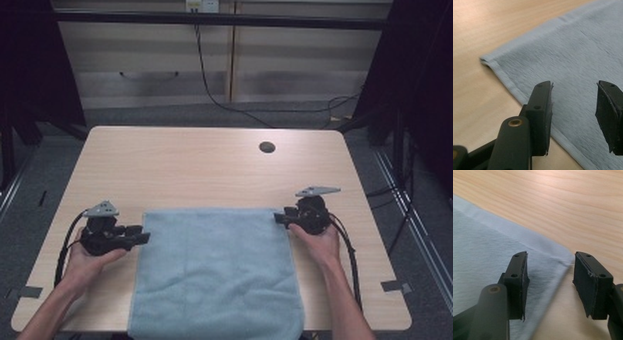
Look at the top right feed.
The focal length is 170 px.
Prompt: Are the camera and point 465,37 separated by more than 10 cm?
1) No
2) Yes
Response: 2

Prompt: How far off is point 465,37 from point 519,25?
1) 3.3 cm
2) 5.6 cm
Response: 2

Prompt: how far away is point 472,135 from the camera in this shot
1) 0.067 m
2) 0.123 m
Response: 2

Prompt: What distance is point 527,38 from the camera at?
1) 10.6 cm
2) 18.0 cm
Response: 2

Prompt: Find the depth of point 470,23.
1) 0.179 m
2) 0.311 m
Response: 1

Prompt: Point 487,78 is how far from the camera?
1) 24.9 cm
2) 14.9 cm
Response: 2

